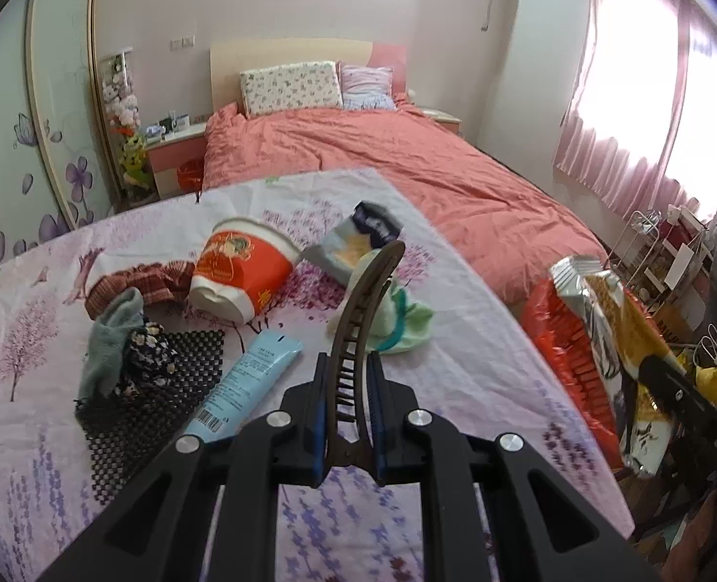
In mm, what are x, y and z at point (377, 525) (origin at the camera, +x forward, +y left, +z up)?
(131, -12, -134)

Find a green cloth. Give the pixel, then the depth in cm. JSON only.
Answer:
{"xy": [394, 318], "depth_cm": 22.3}

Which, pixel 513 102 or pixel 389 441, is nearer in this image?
pixel 389 441

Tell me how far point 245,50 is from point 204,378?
2.118 metres

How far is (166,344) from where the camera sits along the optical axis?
0.166m

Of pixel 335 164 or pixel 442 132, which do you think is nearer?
pixel 335 164

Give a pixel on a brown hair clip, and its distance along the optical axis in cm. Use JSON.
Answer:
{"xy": [364, 313], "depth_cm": 10.5}

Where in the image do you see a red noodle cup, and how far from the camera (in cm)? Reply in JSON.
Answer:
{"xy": [237, 275], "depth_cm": 20.8}

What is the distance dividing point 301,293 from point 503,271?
2.006ft

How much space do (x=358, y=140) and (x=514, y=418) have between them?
1406mm

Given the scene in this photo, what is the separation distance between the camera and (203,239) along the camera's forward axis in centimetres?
29.1

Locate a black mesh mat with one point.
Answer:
(157, 401)

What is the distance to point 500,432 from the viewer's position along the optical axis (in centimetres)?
17.4

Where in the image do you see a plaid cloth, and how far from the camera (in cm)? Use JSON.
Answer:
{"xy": [138, 284], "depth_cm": 16.7}

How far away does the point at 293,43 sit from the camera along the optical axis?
1457mm

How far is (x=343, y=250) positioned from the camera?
256 millimetres

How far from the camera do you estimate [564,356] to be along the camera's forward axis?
22.5cm

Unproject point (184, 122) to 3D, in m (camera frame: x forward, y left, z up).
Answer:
(1.475, 1.132, 1.109)

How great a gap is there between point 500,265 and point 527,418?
23.48 inches

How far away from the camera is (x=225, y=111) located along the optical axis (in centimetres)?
145.3

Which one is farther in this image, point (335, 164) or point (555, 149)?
point (555, 149)

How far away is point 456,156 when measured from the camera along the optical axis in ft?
4.281

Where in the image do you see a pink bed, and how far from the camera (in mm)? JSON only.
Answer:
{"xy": [400, 168], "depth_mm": 1105}
